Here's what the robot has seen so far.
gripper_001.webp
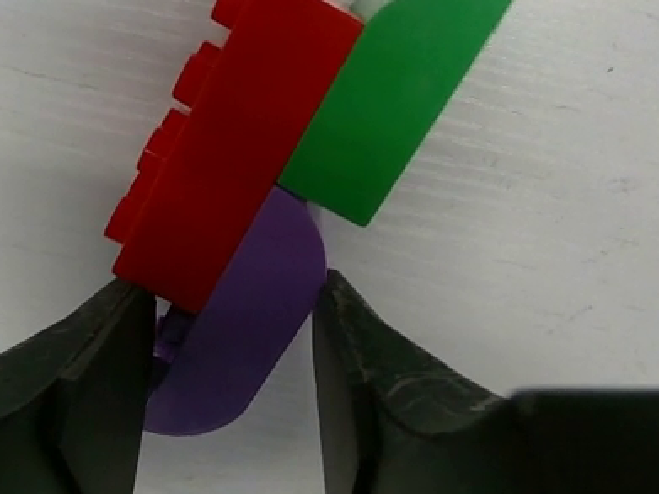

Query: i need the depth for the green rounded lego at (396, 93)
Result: I'd estimate 12.2cm.
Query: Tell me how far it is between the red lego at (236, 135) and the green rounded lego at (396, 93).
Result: Roughly 3.0cm.
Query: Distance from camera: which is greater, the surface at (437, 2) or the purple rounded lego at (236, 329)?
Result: It's the purple rounded lego at (236, 329).
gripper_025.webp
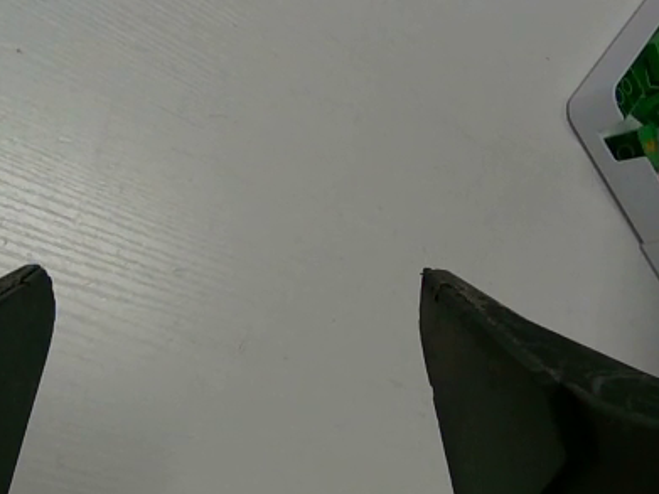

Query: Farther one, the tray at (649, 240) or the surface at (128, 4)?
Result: The tray at (649, 240), I'd say.
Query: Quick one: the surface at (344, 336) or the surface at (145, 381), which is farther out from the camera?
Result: The surface at (344, 336), I'd say.
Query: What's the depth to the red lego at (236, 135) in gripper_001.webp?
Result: About 12.0cm from the camera.
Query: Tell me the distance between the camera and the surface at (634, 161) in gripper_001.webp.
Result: Roughly 15.4cm.
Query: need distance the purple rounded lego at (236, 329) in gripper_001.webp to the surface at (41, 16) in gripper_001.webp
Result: Just about 7.9cm.
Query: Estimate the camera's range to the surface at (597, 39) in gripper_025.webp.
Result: Looks like 56.7cm.
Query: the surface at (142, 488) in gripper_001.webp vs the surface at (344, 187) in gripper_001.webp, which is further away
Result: The surface at (142, 488) in gripper_001.webp sits farther back.
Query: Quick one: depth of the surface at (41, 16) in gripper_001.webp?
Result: The camera is 13.2cm from the surface at (41, 16) in gripper_001.webp.
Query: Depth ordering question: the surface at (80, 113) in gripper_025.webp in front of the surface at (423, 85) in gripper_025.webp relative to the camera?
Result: yep
